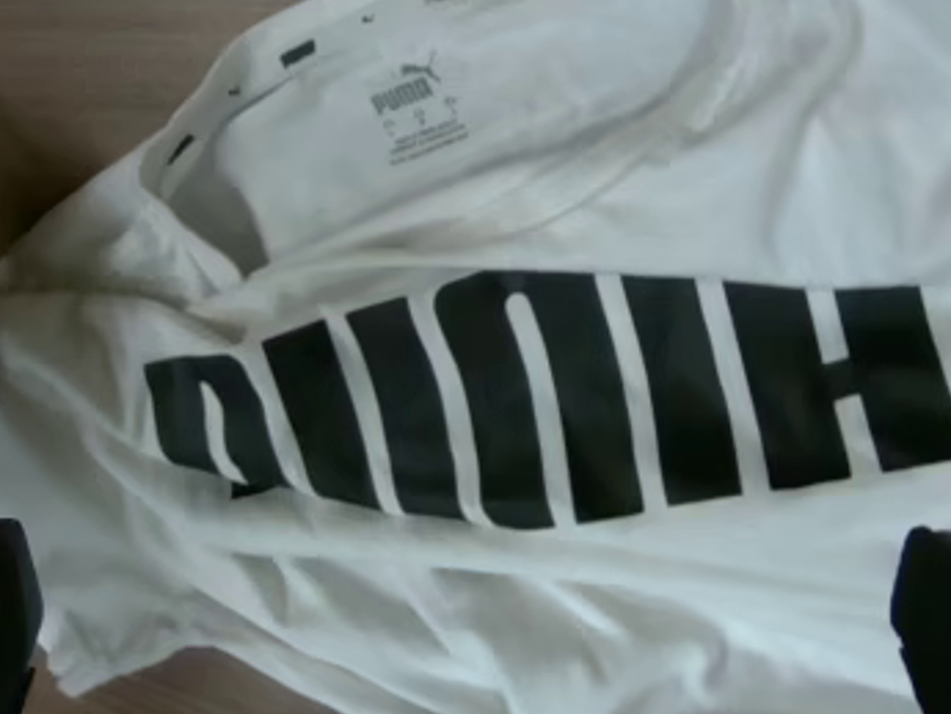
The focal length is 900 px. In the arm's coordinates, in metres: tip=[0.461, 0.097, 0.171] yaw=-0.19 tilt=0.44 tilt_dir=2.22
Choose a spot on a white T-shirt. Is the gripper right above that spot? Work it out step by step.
White T-shirt: at (718, 238)
Going straight down, the gripper lands at: (690, 283)
Gap right in the picture ≈ 0.007 m
Gap up in the picture ≈ 0.013 m
Picture right, in the arm's axes = (cos(yaw), sin(yaw)) = (cos(-0.19), sin(-0.19)) = (0.982, -0.189)
Picture up, in the arm's axes = (-sin(yaw), cos(yaw)) = (0.189, 0.982)
Move = gap right × picture right + gap up × picture up = 0.007 × (0.982, -0.189) + 0.013 × (0.189, 0.982) = (0.009, 0.011) m
Goal = tip + move = (0.461, 0.097) + (0.009, 0.011) = (0.470, 0.108) m
Distance to move = √(0.009² + 0.011²) = 0.014 m
Lined up (within 0.02 m)? 0.014 < 0.02, so yes
